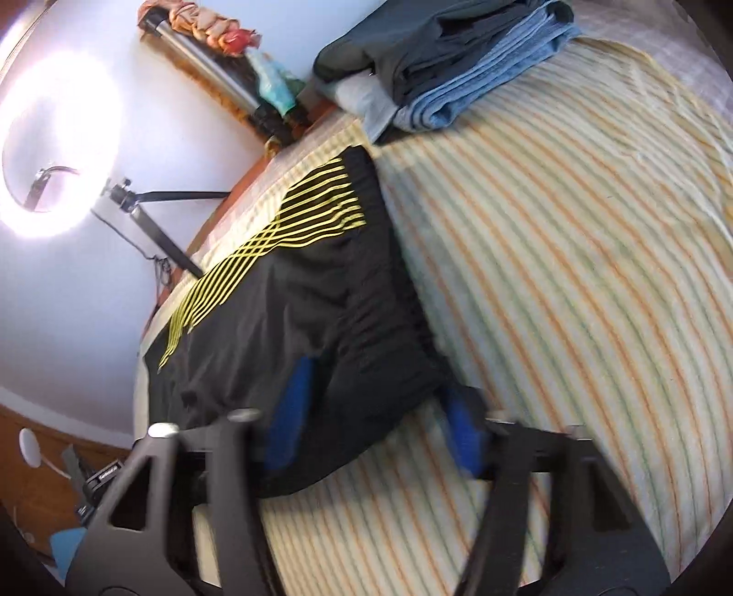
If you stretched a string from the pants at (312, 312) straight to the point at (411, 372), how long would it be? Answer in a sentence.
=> They're about 7.5 cm apart.
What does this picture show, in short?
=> A gripper is positioned over a black garment with yellow stripes on a striped cloth, with folded clothes and a lit ring light nearby.
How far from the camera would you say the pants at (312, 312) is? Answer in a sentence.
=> It's 15.8 cm away.
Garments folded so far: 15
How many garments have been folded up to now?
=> So far, 15 garments have been folded.
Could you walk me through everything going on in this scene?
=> A black garment with yellow stripes lies on a bed or similar surface covered with a striped cloth, with the dark jaws of a gripper in the foreground. A pile of folded dark and blue clothes sits near the top. On the left, a bright ring light on a stand glows in front of a pale wall.
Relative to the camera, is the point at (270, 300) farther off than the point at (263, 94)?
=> No.
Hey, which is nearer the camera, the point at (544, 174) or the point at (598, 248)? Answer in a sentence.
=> I'd say the point at (598, 248).
